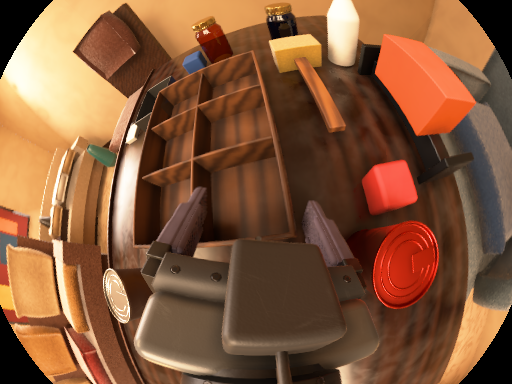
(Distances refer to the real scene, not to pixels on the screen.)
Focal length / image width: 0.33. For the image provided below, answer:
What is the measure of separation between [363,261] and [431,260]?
59 mm

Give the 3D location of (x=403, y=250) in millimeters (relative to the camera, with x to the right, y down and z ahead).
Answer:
(102, 41, 80)

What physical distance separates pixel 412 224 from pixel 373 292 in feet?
0.182

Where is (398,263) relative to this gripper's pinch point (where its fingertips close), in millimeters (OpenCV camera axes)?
(97, 35, -79)

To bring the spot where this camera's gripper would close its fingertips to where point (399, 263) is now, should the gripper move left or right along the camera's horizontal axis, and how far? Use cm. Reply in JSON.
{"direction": "right", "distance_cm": 9.8}

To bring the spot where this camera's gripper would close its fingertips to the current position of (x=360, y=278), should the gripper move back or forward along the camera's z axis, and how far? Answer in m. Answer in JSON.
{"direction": "back", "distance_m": 0.081}

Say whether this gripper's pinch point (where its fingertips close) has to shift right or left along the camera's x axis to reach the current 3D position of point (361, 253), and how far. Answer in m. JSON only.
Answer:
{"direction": "right", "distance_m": 0.085}

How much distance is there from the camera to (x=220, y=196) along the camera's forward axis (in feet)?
0.757

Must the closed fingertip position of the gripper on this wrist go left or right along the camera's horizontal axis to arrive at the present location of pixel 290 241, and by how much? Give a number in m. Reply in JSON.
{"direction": "right", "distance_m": 0.041}

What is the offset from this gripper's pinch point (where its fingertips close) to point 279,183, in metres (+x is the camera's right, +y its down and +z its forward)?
(0.029, -0.025, 0.055)

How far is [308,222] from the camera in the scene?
0.146 meters

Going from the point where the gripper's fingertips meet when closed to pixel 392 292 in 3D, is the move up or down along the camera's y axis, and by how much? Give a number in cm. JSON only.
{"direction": "down", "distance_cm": 5.5}

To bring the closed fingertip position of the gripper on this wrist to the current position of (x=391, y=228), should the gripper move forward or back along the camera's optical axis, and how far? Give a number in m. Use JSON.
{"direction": "back", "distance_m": 0.067}

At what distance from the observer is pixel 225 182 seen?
23.4 centimetres

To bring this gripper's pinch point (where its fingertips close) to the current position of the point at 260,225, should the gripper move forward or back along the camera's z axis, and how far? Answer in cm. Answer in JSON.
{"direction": "forward", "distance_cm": 4.8}

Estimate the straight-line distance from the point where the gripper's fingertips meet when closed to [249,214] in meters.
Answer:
0.058

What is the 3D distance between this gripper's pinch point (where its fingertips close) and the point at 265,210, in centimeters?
5.3

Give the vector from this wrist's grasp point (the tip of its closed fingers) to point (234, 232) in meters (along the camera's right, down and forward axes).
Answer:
(-0.029, 0.038, 0.054)

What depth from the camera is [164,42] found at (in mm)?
915

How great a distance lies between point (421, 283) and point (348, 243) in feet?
0.322
